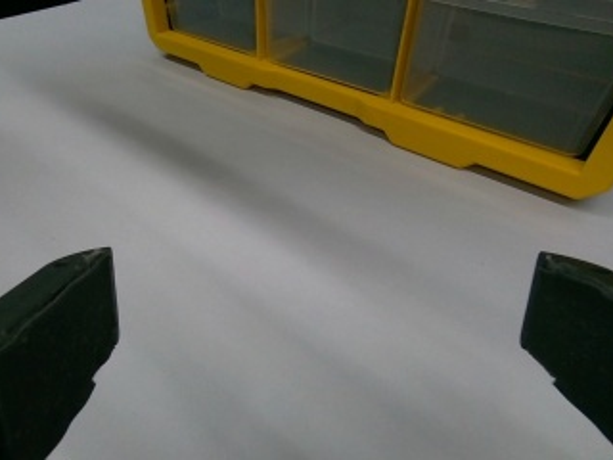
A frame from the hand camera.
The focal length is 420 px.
> Quick sanity check: the spot at pixel 290,56 more than 40 centimeters out from the camera?
No
> What distance separates the spot at pixel 357,242 from the camera? Roughly is fine.
Looks like 22 centimeters.
> Between the spot at pixel 514,217 and the spot at pixel 522,384, what's closest to the camera?
The spot at pixel 522,384 is nearer the lens.
> Estimate depth: the spot at pixel 196,244. Roughly is fine.
I'd estimate 22 centimeters.
